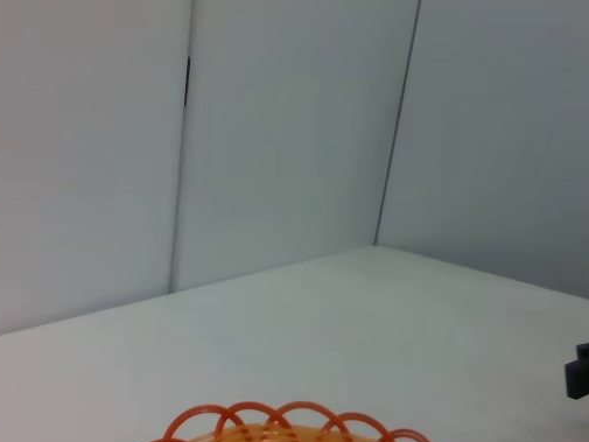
> If I'm looking through this camera, how far away is pixel [292, 55] (meters)?
Around 0.753 meters.
> Is it pixel [261, 311] or pixel [517, 36] that's farther from the camera?
Pixel [517, 36].
> closer one? pixel [9, 411] / pixel [166, 180]
Pixel [9, 411].
